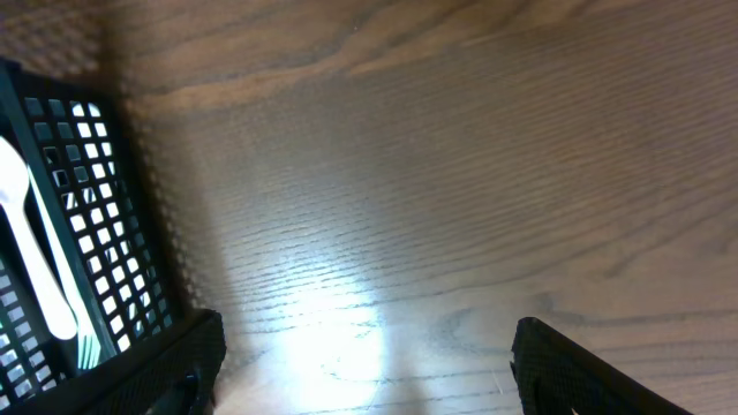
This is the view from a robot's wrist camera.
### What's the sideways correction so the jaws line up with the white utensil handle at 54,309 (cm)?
22.9 centimetres left

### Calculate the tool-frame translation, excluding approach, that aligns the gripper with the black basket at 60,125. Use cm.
16.3 centimetres left, then 2.8 centimetres up

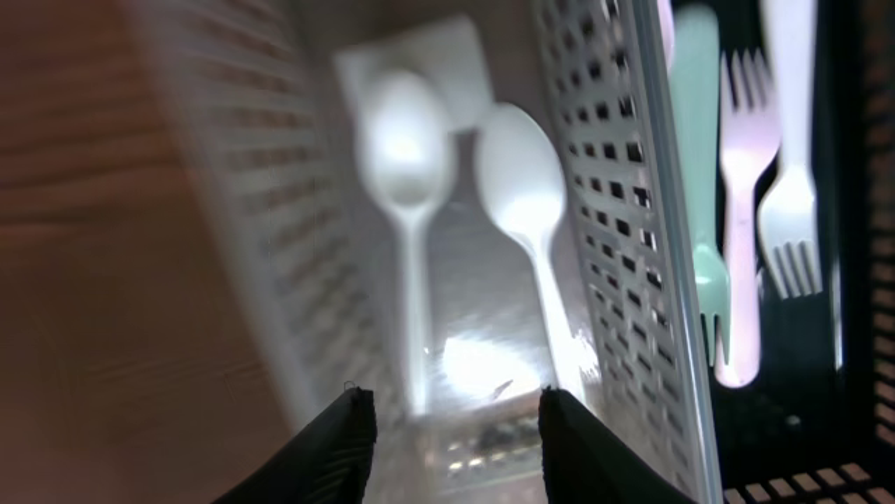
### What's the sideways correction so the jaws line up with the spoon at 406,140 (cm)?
2.0 centimetres left

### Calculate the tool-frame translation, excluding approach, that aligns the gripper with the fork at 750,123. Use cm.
13.4 centimetres right, then 3.5 centimetres up

